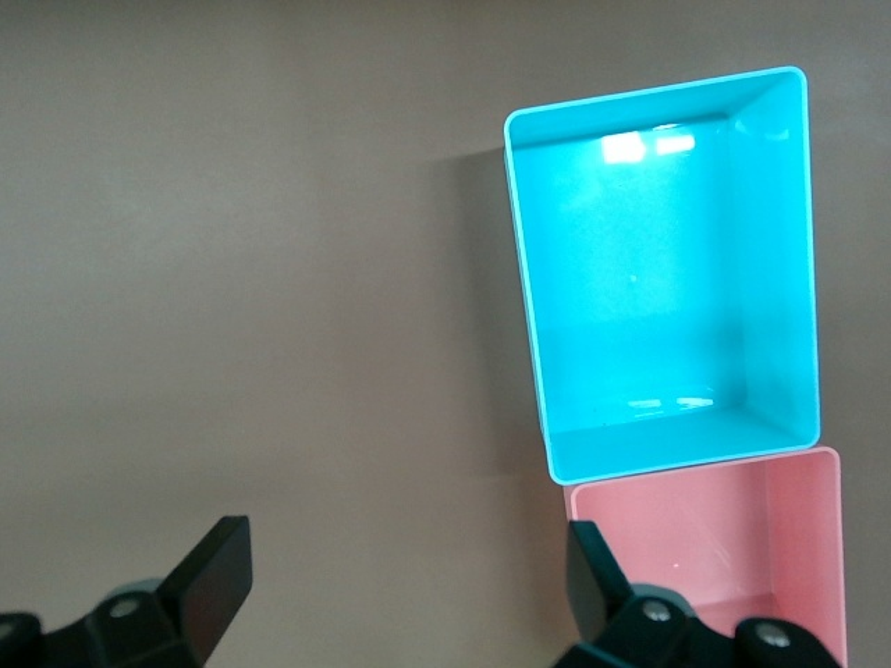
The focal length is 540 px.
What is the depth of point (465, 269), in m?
0.539
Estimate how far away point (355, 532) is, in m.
0.586
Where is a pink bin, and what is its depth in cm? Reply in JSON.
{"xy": [741, 536], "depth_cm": 58.9}
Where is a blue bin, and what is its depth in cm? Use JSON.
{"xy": [660, 201], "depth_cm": 53.1}
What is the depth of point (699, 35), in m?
0.504
